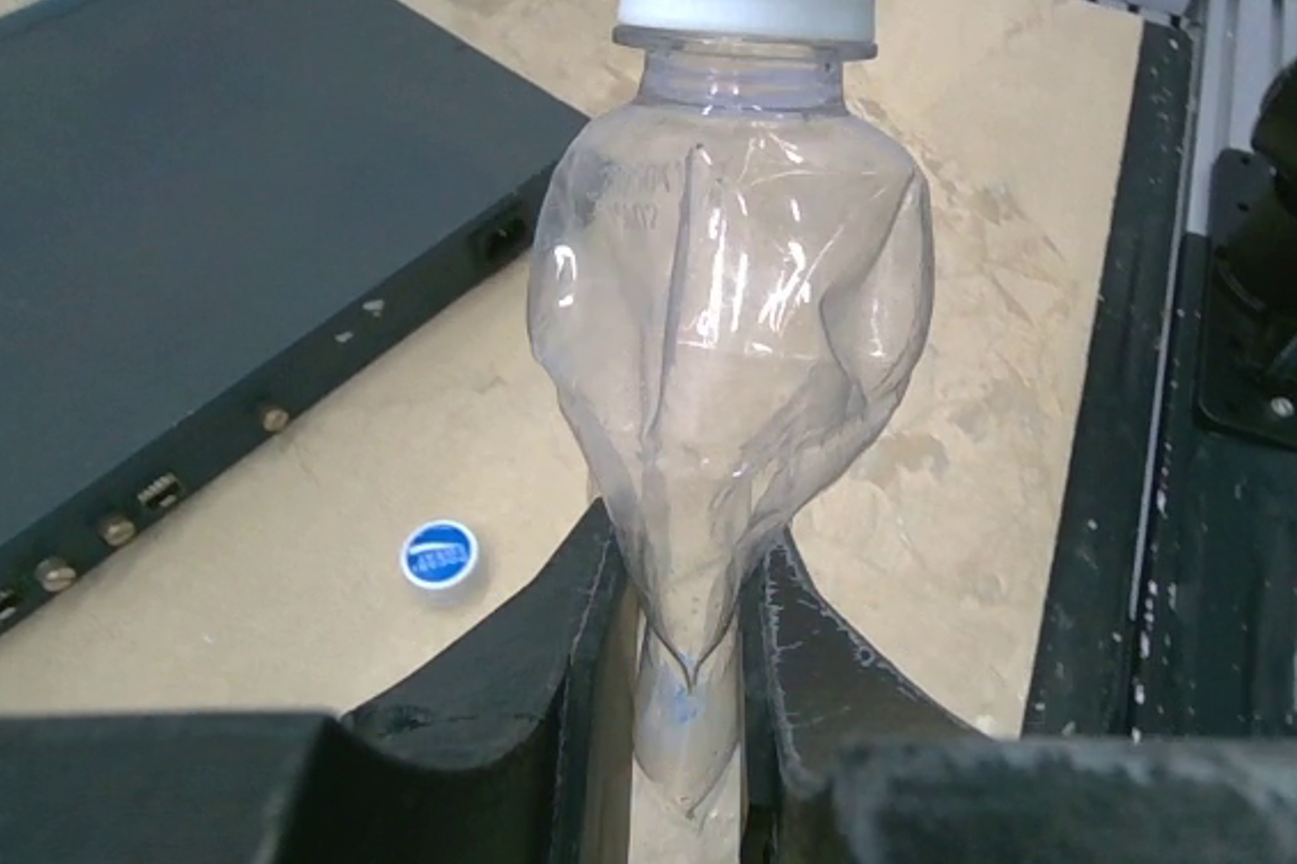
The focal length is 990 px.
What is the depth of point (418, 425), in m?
0.430
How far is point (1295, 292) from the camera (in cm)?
46.4
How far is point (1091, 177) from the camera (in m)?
0.558
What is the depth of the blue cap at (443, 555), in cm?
38.3
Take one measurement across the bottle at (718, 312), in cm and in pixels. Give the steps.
Actual size ≈ 5.2 cm
Edges: (528, 312), (929, 312)
Size in the image = 929 - 528 = 401 px
